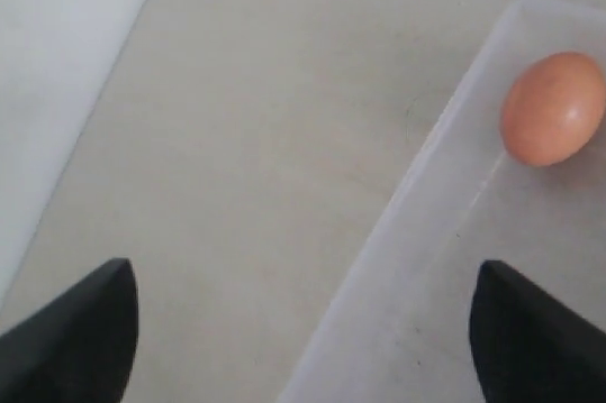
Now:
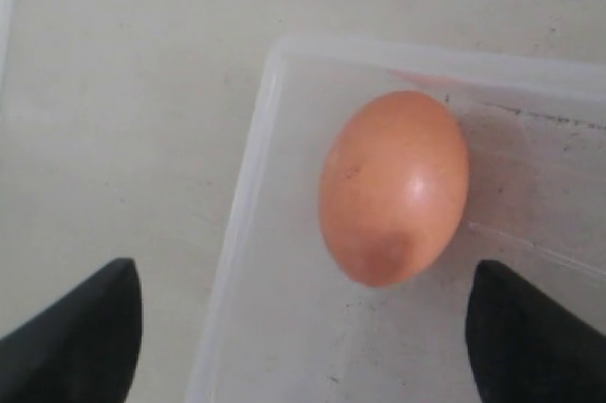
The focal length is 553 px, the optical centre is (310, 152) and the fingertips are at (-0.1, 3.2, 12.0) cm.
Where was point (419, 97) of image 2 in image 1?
[585, 57]
